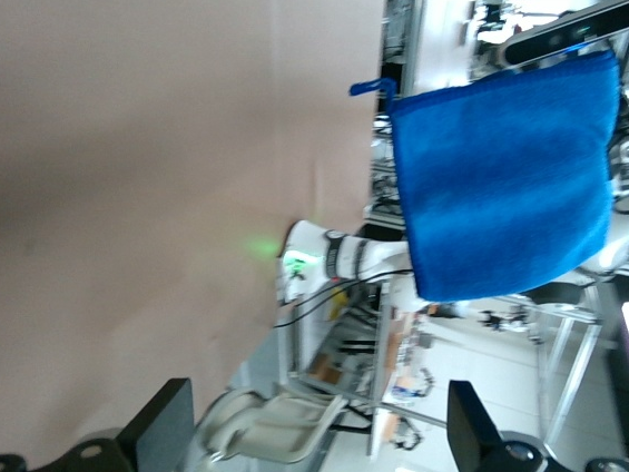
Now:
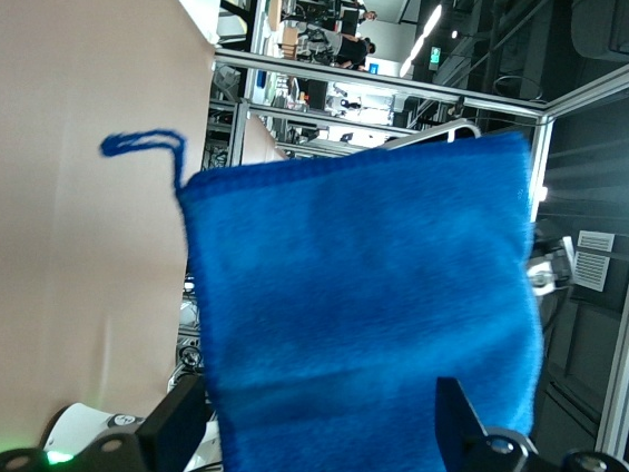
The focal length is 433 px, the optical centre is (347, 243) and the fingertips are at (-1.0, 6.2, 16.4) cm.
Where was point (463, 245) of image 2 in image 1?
[553, 132]
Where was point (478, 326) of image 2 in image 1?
[561, 181]
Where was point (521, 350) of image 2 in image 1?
[591, 197]
